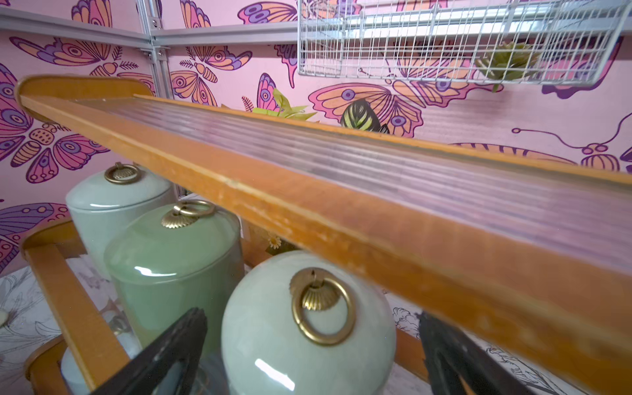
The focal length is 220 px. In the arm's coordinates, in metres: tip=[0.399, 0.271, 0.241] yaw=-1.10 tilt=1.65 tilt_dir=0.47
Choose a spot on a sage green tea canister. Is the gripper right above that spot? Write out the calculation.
Sage green tea canister: pixel (174, 261)
Going straight down, the gripper lands at: (311, 320)
Offset right in the picture: about -0.075 m
Offset up in the picture: about 0.031 m
Picture right, in the arm's axes = (cos(yaw), sin(yaw)) = (cos(-1.10), sin(-1.10)) = (0.454, -0.891)
Picture up, in the arm's axes = (-sin(yaw), cos(yaw)) = (0.891, 0.454)
Move = offset right * picture right + offset up * picture up = -0.075 * (0.454, -0.891) + 0.031 * (0.891, 0.454) = (-0.006, 0.081) m
Target = tip + move = (0.399, 0.271) + (-0.006, 0.081) = (0.393, 0.352) m
Length of the move = sqrt((-0.006)^2 + 0.081^2) = 0.081 m
Lined up (within 0.02 m)? 0.081 >= 0.02, so no
